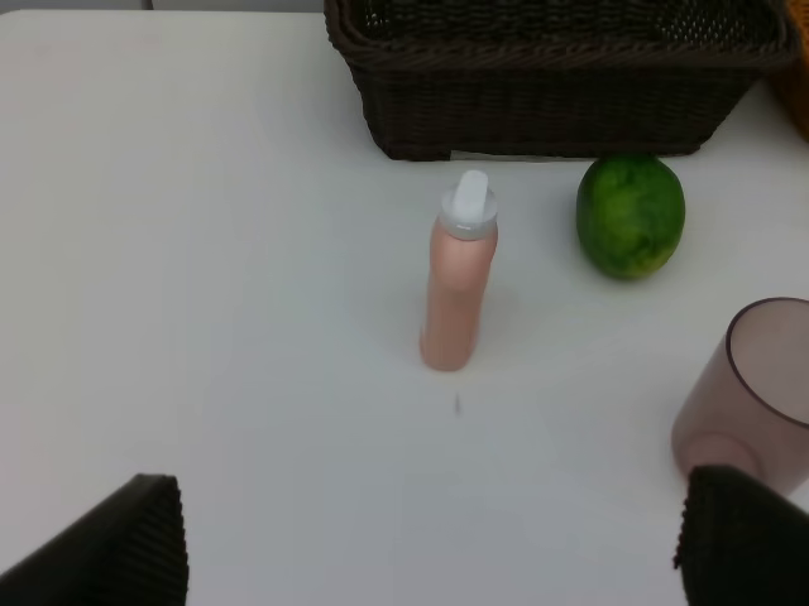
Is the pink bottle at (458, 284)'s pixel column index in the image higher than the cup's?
no
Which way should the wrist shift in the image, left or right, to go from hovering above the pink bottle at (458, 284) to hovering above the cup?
right
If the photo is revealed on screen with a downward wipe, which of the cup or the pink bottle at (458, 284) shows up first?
the pink bottle
